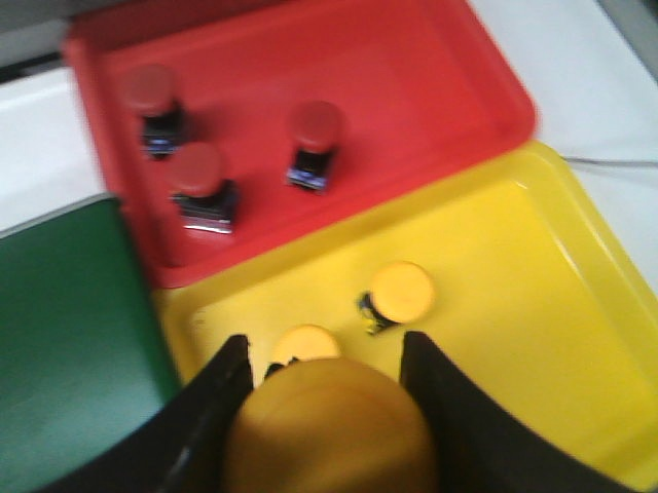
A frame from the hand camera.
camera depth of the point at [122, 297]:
0.298 metres
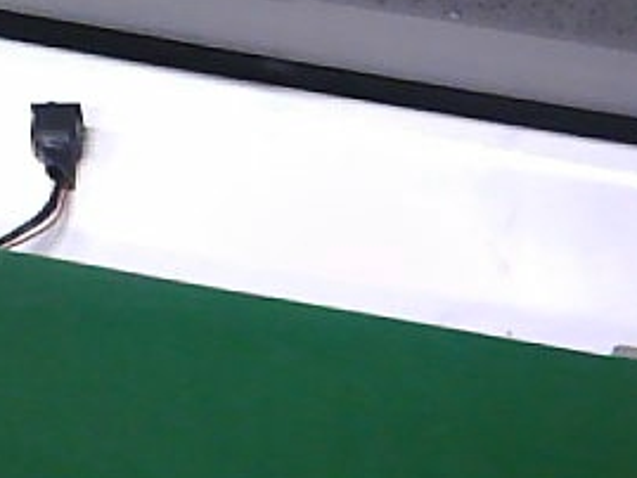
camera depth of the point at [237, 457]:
0.324 metres
